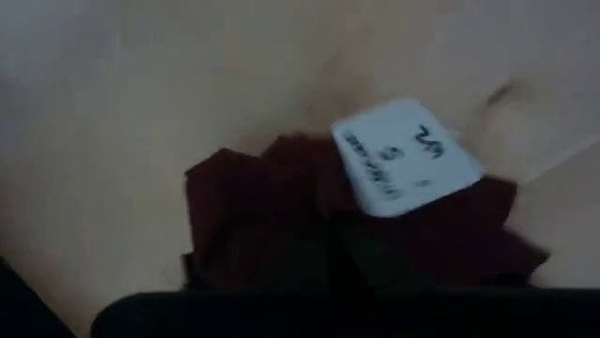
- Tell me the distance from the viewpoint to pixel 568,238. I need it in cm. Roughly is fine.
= 12
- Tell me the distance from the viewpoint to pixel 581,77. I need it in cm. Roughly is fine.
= 11
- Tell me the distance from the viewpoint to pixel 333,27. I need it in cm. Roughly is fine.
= 11
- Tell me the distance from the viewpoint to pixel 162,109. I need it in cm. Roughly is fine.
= 12
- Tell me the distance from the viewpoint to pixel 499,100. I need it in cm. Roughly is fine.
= 11
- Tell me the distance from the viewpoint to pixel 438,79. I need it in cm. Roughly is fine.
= 11
